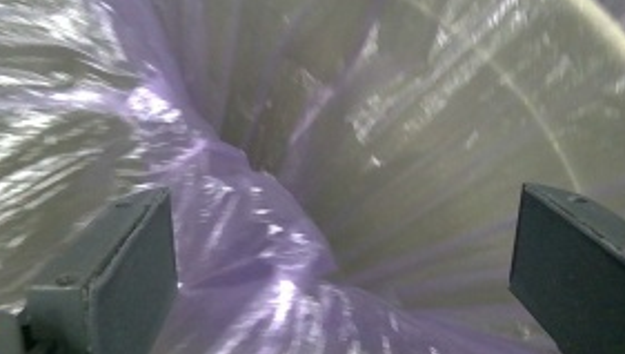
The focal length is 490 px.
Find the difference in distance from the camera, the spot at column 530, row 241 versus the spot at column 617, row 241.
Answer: Approximately 2.0 centimeters
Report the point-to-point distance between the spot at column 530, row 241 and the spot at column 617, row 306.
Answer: Approximately 2.3 centimeters
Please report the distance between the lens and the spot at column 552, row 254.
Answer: Approximately 8.5 centimeters
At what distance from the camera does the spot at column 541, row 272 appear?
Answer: Approximately 8.9 centimeters
